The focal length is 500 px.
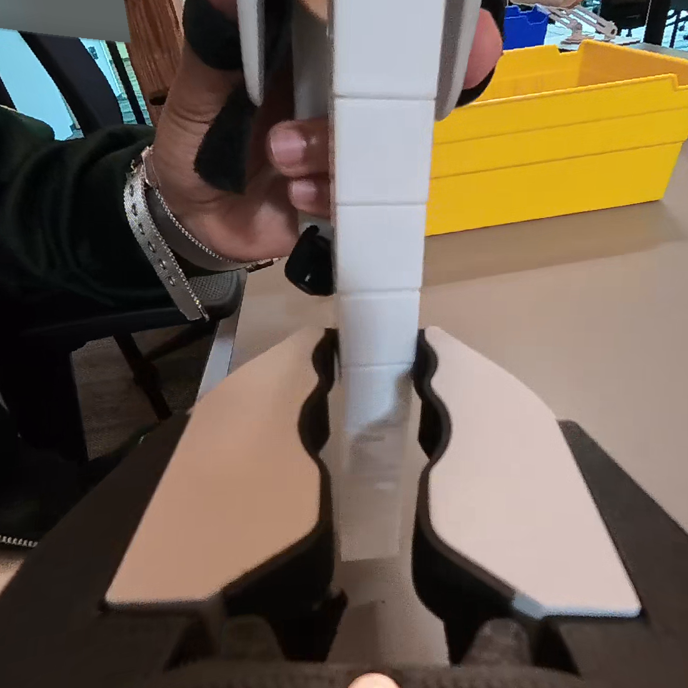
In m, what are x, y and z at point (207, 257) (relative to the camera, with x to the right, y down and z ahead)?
(-0.064, -0.041, 0.250)

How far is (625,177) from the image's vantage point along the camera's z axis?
15.99 inches

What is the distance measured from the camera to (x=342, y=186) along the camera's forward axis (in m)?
0.103

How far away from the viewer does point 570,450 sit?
3.37 inches

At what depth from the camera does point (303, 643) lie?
17.6cm

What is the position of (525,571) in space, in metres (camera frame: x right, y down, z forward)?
(0.025, 0.031, 0.066)

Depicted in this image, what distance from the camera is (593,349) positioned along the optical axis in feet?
0.924

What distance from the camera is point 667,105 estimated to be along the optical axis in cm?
37.0

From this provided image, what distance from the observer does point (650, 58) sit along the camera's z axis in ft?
1.396

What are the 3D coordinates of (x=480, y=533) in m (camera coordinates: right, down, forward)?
(0.020, 0.028, 0.071)

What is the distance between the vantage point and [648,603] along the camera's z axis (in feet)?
0.200

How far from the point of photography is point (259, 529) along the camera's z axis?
73 mm
